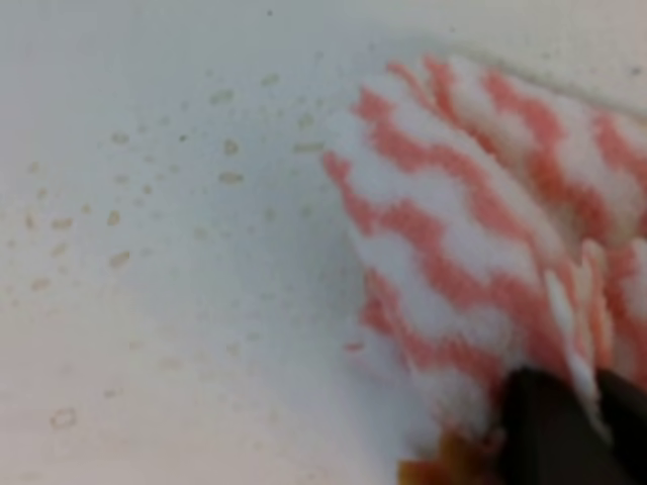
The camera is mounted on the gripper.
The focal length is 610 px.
The spot at 624,88 — depth? Tell me briefly.
=> Maybe 15.7 cm.
The spot at 322,261 — depth? Tell me briefly.
=> Maybe 15.6 cm.
The spot at 307,450 — depth? Tell me briefly.
=> Maybe 15.3 cm.
The spot at 326,322 — depth? Tell me briefly.
=> Maybe 15.4 cm.
